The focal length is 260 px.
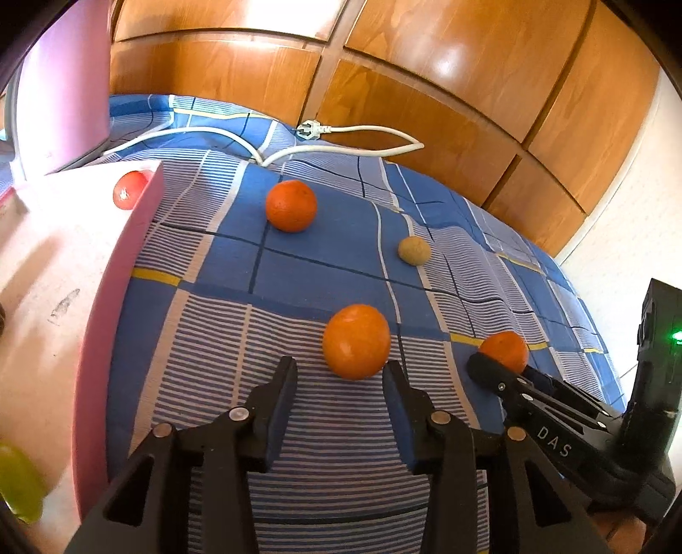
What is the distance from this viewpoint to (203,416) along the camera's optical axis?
91mm

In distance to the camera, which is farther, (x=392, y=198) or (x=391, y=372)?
(x=392, y=198)

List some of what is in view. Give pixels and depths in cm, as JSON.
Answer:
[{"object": "small tan fruit", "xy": [414, 251], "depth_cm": 21.6}, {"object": "red fruit", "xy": [128, 190], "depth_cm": 12.6}]

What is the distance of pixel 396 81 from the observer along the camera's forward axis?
0.285 metres

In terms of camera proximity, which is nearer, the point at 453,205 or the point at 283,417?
the point at 283,417

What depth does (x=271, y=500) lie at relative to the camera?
78 mm

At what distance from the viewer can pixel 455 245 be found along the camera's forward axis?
27.4cm

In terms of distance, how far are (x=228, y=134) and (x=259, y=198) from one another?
0.167 metres

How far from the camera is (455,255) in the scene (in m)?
0.264

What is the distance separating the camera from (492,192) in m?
0.440

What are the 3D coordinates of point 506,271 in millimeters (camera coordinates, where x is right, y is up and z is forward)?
(228, 35, 304)

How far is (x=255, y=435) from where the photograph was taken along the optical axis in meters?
0.068

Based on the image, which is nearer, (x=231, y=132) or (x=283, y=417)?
(x=283, y=417)

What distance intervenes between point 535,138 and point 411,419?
0.569m

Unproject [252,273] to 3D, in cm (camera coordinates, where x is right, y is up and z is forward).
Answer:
(-5.2, 1.4, 15.2)

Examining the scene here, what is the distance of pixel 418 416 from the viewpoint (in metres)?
0.078

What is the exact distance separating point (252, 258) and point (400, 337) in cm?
10.7

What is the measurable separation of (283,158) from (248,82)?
16.6 cm
